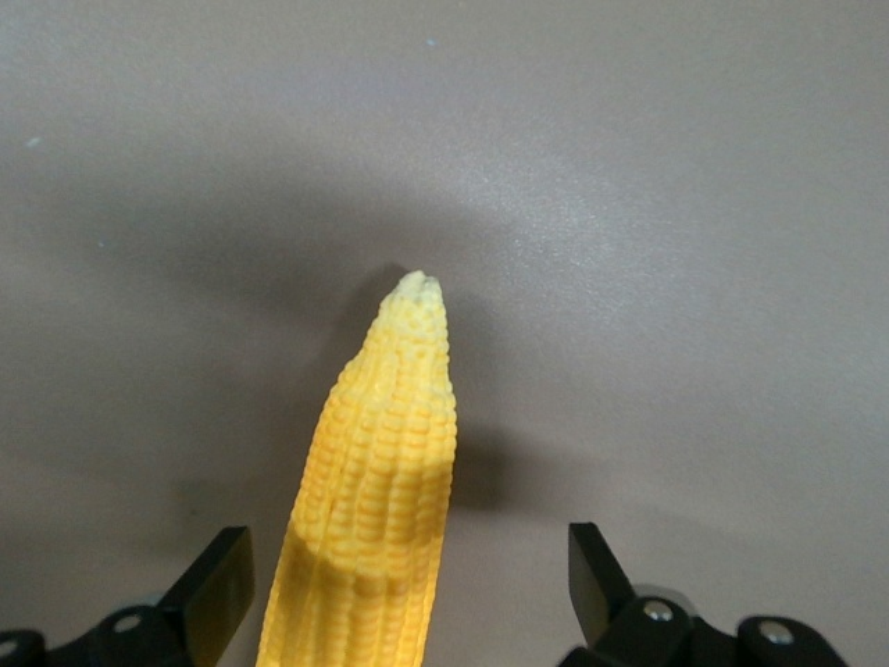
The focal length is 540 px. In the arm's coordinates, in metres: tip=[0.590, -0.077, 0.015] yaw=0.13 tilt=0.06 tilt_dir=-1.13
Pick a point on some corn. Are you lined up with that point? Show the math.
Corn: at (371, 485)
Spot straight below the gripper: (412, 531)
Error right in the picture ≈ -0.009 m
Error up in the picture ≈ 0.027 m
Picture right, in the arm's axes = (cos(yaw), sin(yaw)) = (cos(0.13), sin(0.13)) = (0.992, 0.130)
Picture up, in the arm's axes = (-sin(yaw), cos(yaw)) = (-0.130, 0.992)
Move = error right × picture right + error up × picture up = -0.009 × (0.992, 0.130) + 0.027 × (-0.130, 0.992) = (-0.012, 0.026) m
Target = tip + move = (0.590, -0.077) + (-0.012, 0.026) = (0.578, -0.051) m
Distance to move = √((-0.012)² + 0.026²) = 0.029 m
Lined up (within 0.02 m)? 0.029 ≥ 0.02, so no
